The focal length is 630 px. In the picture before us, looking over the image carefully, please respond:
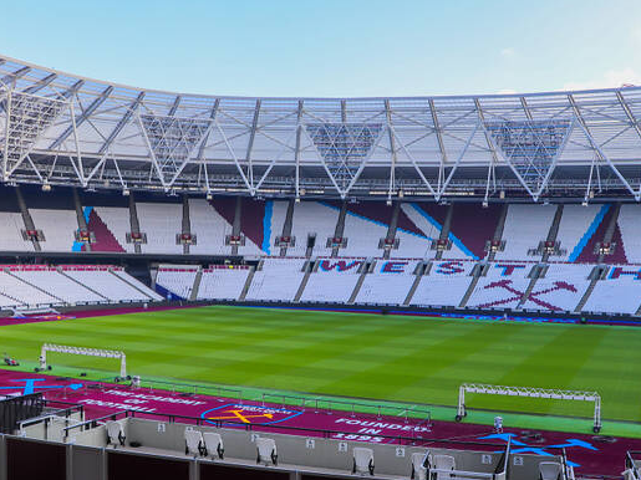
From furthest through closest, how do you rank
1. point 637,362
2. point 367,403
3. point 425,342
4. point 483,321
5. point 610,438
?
point 483,321
point 425,342
point 637,362
point 367,403
point 610,438

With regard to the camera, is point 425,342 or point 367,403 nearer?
point 367,403

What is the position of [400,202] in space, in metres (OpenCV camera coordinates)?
(9.52, -4.53, 74.91)

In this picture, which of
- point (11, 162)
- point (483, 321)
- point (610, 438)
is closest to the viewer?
point (610, 438)

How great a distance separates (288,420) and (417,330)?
25.7 m

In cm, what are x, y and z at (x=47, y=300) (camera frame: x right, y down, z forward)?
(-2362, 524, 5617)

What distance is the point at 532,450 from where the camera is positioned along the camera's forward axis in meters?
18.1

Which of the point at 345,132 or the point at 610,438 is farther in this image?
the point at 345,132

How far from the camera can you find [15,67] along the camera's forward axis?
4640 centimetres

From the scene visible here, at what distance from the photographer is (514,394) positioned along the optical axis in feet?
79.1

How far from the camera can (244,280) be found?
69.5 m

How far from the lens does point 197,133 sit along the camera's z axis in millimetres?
63132

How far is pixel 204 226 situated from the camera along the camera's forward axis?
75.0 meters

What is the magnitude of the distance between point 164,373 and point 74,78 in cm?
3041

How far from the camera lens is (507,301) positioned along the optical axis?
5875 centimetres

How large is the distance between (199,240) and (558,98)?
42226 millimetres

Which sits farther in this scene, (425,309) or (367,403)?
(425,309)

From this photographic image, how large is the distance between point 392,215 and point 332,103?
20.9m

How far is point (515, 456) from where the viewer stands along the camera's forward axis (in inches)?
373

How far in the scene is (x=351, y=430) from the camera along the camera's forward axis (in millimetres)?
20568

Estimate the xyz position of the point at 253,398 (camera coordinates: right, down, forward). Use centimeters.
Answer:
(-258, 614, 2459)

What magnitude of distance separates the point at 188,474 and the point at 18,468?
2543mm

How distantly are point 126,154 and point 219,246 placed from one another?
1451 centimetres
